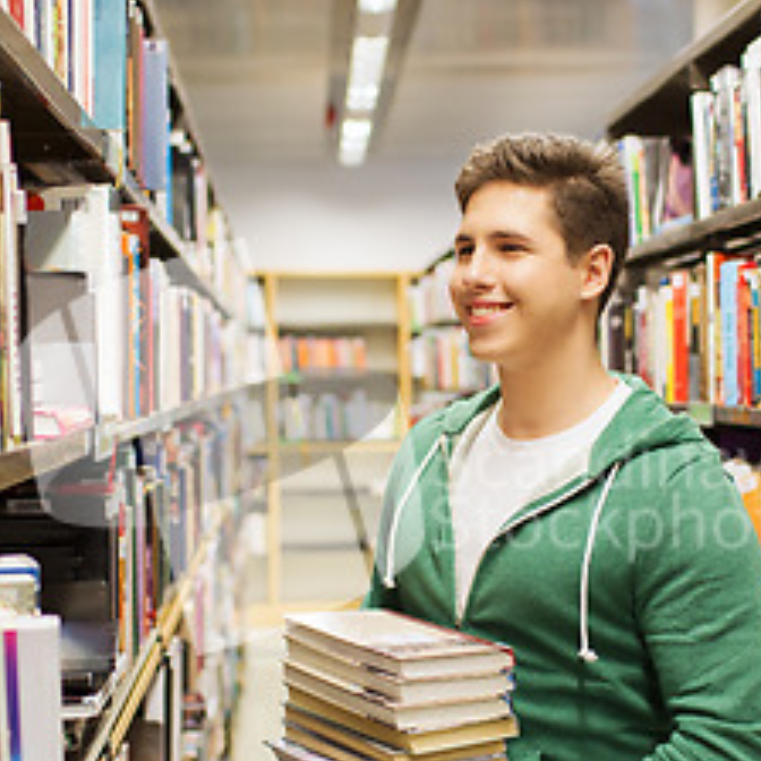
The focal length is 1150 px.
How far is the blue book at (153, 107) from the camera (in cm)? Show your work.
Edges: (155, 40), (154, 194)
Physical span ≈ 31.8 cm
Apparent span = √((155 − 154)² + (194 − 40)²) = 154 px
Distance from the camera = focal length × physical span / apparent span = 1150 × 31.8 / 154 = 237.5 cm
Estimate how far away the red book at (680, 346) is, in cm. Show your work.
Edges: (681, 274), (680, 403)
Physical span ≈ 33.2 cm
Apparent span = √((681 − 680)² + (403 − 274)²) = 129 px
Distance from the camera = focal length × physical span / apparent span = 1150 × 33.2 / 129 = 296.0 cm
